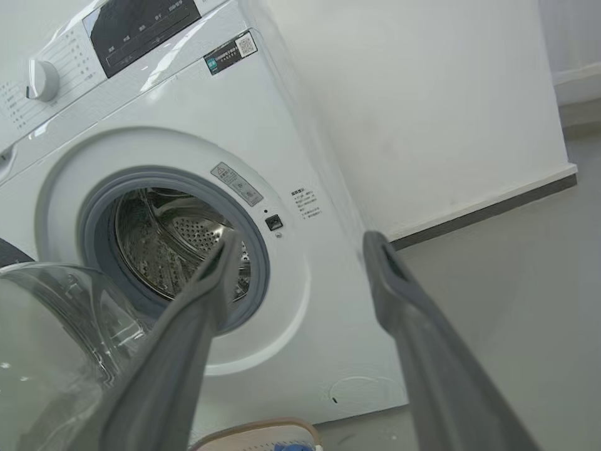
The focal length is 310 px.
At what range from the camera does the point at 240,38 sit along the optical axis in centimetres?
36.8

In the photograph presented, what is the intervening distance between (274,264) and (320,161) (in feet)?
0.617

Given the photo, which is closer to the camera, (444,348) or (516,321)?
(444,348)

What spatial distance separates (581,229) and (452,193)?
1.156 feet

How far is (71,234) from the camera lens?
0.538 metres

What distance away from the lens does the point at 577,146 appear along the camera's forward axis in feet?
3.854

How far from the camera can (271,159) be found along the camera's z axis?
42.6cm

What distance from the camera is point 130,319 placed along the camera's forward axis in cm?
44.6

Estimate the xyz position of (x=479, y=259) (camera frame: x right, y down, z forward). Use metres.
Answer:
(0.531, 0.099, 0.920)

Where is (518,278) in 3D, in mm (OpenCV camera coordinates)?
(564, 137, 798)

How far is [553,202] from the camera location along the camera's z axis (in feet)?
3.211

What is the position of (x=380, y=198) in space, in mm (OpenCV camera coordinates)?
(269, -94, 1054)

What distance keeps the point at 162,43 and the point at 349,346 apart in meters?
0.554

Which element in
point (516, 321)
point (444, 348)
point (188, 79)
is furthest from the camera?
point (516, 321)

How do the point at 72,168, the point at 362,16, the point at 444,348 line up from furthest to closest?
the point at 362,16, the point at 72,168, the point at 444,348

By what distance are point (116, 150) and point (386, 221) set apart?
33.82 inches

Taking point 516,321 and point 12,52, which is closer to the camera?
point 12,52

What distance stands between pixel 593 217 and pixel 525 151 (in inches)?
10.48

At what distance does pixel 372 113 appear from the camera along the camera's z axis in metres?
0.949

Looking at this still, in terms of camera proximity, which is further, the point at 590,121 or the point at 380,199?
the point at 590,121

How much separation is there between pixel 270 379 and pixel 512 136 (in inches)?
38.68

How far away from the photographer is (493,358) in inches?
25.73

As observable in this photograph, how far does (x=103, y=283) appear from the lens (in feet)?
1.432
